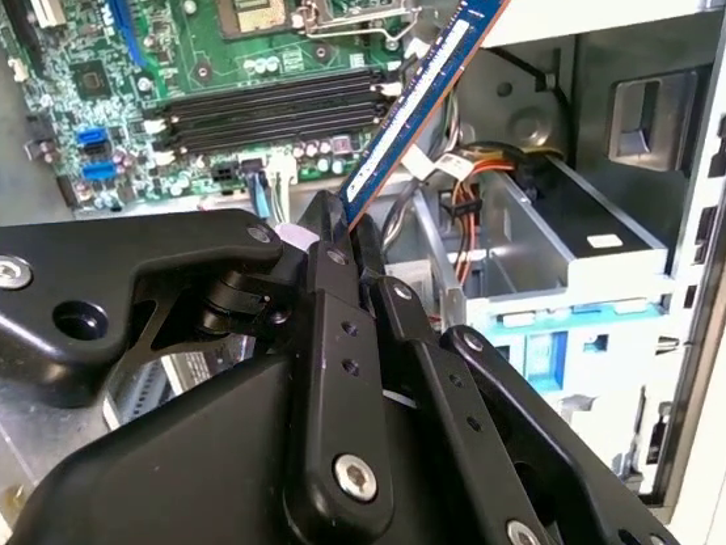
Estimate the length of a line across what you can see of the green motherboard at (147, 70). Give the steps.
Actual size ≈ 24.0 cm
Endpoints: (12, 70), (396, 70)
Size in the image = 396 − 12 = 384 px
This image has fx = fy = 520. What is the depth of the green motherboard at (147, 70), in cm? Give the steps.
Distance = focal length × actual size ÷ size in the image = 520 × 24.0 ÷ 384 = 32.5 cm
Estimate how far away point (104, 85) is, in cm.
32.9
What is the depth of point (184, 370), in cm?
29.1
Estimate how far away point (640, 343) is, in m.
0.229
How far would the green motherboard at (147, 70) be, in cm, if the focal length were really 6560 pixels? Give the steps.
Distance = focal length × actual size ÷ size in the image = 6560 × 24.0 ÷ 384 = 410.0 cm
